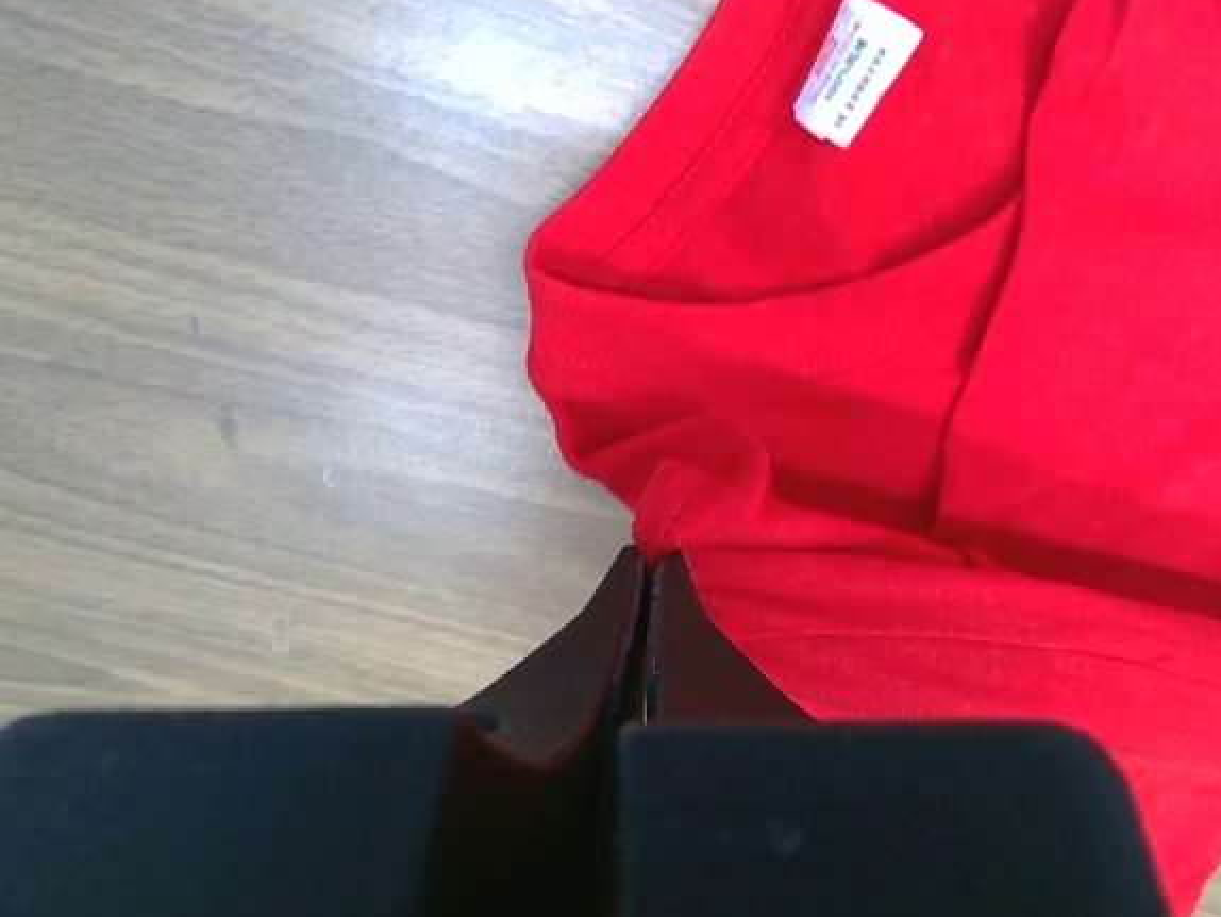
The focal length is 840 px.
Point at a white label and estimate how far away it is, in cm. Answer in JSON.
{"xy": [873, 43], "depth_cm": 16.8}
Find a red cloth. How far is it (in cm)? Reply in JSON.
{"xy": [981, 394], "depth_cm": 20.5}
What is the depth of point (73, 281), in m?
0.190
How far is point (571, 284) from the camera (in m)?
0.189
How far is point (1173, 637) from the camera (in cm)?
23.3
